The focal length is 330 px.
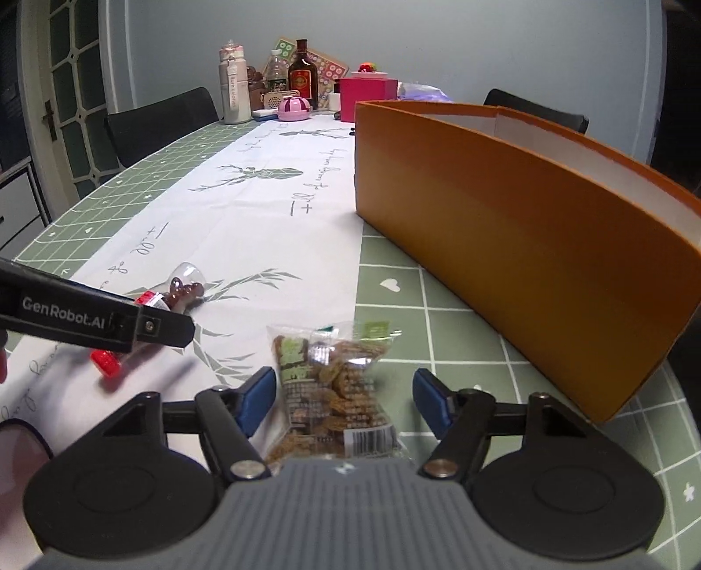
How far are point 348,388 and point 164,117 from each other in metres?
0.95

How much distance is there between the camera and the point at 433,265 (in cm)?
24.4

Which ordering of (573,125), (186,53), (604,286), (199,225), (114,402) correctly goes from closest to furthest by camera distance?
(604,286) < (114,402) < (199,225) < (573,125) < (186,53)

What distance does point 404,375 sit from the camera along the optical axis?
0.18 m

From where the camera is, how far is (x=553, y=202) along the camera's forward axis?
0.14 metres

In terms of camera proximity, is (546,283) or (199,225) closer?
(546,283)

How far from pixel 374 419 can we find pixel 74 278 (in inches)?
12.79

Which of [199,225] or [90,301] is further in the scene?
[199,225]

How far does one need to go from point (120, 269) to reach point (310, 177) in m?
0.27

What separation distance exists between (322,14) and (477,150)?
1013 mm

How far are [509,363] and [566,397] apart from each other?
0.142 ft

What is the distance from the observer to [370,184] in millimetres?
289

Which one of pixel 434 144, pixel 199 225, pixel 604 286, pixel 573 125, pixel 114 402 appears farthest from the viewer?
pixel 573 125

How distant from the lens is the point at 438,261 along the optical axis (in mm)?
237

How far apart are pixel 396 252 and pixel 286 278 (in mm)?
94

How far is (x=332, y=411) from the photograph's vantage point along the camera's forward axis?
119 mm

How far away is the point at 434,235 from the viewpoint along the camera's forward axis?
0.23 metres

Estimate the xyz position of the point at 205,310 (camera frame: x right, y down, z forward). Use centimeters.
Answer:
(-10.2, 1.7, 21.6)

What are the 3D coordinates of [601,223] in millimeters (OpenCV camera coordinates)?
(114, -29, 116)

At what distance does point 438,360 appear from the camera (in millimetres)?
184

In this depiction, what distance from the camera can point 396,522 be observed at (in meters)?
0.04

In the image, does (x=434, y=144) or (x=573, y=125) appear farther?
(x=573, y=125)

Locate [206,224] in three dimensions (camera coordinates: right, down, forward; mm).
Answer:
(-151, -64, 319)
